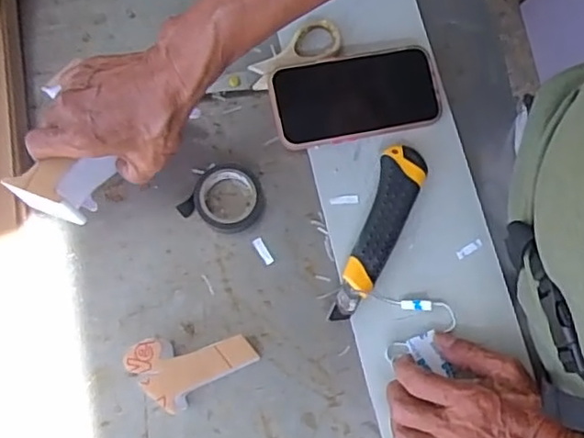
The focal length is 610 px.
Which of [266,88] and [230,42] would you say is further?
[266,88]

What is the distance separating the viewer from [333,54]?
0.561 metres

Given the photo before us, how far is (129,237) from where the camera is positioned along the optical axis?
21.25 inches

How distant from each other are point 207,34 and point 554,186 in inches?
9.44

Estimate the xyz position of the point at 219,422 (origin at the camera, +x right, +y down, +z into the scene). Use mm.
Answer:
(-60, 167, 505)

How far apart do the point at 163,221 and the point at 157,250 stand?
0.086 ft

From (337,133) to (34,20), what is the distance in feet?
0.996

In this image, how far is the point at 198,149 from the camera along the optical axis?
0.557 meters

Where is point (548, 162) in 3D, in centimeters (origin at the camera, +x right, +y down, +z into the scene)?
(15.5, -3.4, 36.1)

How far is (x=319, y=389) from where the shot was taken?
1.674 feet

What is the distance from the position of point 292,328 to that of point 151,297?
12.4 centimetres

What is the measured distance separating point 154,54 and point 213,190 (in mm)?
144

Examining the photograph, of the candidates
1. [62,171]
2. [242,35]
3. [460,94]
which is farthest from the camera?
[460,94]

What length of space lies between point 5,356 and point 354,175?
346mm

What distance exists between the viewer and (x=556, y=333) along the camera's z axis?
0.374 meters

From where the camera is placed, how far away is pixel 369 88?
1.803ft

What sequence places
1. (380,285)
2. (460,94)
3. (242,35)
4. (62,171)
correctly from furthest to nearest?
1. (460,94)
2. (380,285)
3. (62,171)
4. (242,35)

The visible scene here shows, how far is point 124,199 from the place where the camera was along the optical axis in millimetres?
550

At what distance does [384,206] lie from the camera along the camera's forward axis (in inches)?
20.44

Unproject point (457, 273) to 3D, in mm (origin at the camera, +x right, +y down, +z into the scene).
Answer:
(145, 47, 527)

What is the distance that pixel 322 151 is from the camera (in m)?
0.548

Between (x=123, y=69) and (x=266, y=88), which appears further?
(x=266, y=88)

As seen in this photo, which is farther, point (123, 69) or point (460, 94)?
point (460, 94)
